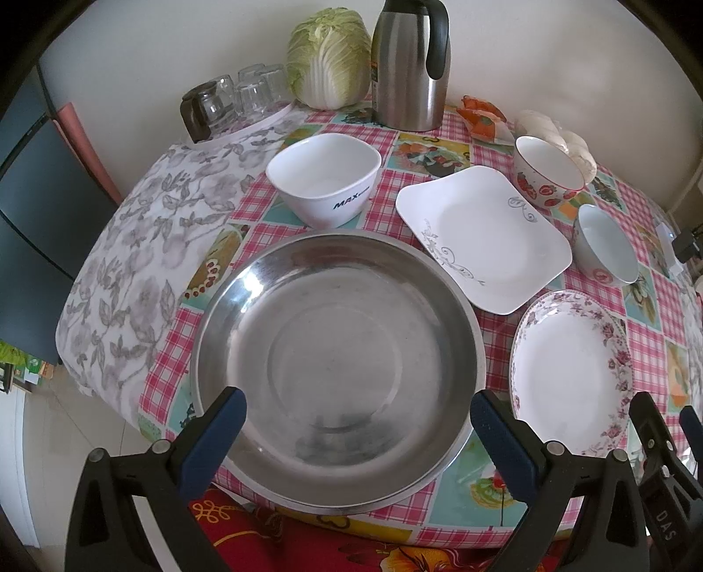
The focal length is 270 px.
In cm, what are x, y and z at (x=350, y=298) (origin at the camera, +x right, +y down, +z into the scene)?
(-0.5, -1.1, 24.7)

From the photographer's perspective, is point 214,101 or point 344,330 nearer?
point 344,330

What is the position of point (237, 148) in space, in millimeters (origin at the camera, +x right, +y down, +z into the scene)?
(-208, -281, 376)

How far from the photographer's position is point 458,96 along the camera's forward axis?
0.415 metres

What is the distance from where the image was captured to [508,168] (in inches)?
12.69

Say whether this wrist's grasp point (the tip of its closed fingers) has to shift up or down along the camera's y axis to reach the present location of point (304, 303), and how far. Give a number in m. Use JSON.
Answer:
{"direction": "up", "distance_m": 0.040}

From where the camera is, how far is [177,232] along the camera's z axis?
0.991 feet

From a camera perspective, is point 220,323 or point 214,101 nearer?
point 220,323

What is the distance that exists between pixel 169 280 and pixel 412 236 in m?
0.290

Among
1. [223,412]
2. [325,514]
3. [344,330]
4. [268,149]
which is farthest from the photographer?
[268,149]

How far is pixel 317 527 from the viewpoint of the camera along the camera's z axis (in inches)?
6.45

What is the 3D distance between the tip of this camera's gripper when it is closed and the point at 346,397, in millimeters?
87

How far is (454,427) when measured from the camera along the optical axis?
176mm

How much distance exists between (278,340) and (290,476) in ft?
0.384

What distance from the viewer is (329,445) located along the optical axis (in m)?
0.194

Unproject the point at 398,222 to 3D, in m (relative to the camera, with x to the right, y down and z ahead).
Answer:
(0.046, -0.095, 0.283)

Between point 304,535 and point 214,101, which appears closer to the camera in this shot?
point 304,535

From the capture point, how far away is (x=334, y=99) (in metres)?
0.365

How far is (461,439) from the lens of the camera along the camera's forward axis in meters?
0.163

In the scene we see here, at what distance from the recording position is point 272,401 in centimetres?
20.9

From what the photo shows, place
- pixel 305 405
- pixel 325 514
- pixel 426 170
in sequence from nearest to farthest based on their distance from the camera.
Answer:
pixel 325 514 → pixel 305 405 → pixel 426 170

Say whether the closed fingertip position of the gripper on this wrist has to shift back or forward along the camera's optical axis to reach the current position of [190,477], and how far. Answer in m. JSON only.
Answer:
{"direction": "back", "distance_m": 0.073}

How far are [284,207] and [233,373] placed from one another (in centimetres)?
20.1

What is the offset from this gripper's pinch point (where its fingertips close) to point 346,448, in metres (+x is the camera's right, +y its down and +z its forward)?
(-0.007, 0.074, 0.062)

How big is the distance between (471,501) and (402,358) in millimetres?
140

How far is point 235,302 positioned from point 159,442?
0.594 ft

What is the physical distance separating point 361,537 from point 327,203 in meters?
0.289
